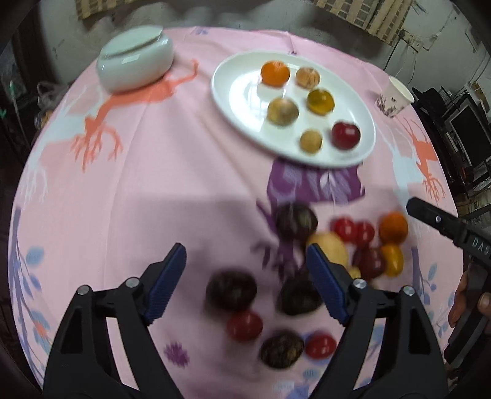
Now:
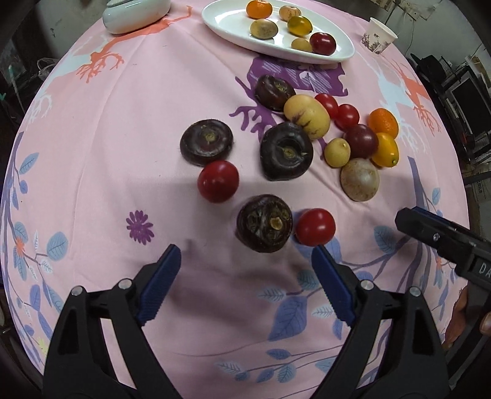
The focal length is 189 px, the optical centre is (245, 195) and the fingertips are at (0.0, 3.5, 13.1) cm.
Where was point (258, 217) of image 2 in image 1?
[278, 351]
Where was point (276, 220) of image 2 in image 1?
[292, 351]
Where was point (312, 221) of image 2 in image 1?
[319, 344]
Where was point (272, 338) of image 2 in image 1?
out of view
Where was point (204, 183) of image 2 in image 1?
[233, 329]
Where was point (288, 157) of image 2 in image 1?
[306, 301]
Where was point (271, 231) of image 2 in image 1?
[287, 359]
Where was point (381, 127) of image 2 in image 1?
[391, 237]
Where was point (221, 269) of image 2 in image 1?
[243, 374]
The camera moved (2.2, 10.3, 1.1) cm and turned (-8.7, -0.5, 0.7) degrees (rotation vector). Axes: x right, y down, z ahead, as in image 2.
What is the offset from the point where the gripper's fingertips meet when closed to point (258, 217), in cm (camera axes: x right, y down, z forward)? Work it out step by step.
In image 1: (278, 351)
Lens distortion: too large to triangulate
Estimated depth ≈ 12.9 cm
Right of the camera = (x − centre x) × depth ÷ focal length = (258 − 245) × 12.9 ÷ 189 = 0.9 cm
Down from the camera = (y − centre y) × depth ÷ focal length = (217 − 195) × 12.9 ÷ 189 = 1.5 cm
Offset = (right, down, depth) − fingertips = (0.9, 1.5, 12.9) − (0.0, 3.5, 13.1) = (0.9, -2.0, -0.2) cm
Would the fingertips close on that exact spot? no
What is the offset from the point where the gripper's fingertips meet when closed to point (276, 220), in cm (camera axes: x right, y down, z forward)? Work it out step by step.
In image 1: (292, 351)
Lens distortion: too large to triangulate
Estimated depth ≈ 13.2 cm
Right of the camera = (x − centre x) × depth ÷ focal length = (276 − 245) × 13.2 ÷ 189 = 2.2 cm
Down from the camera = (y − centre y) × depth ÷ focal length = (220 − 195) × 13.2 ÷ 189 = 1.7 cm
Offset = (right, down, depth) − fingertips = (2.2, 1.7, 13.2) − (0.0, 3.5, 13.1) = (2.2, -1.8, 0.1) cm
Would the fingertips close on that exact spot? maybe
